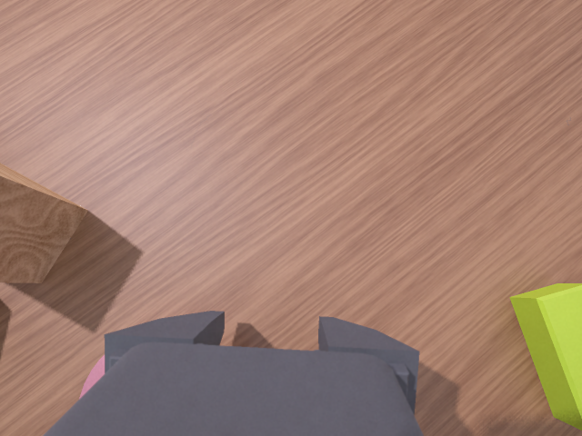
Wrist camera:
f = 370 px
The distance separating pixel (307, 61) and the block at pixel (556, 344) is roughly 7 inches.
The distance separating pixel (225, 106) and pixel (518, 320) is roughly 7 inches.
The distance separating pixel (557, 412) and pixel (131, 55) is roughly 11 inches.
The distance separating pixel (288, 249) and pixel (41, 3) is roughly 8 inches.
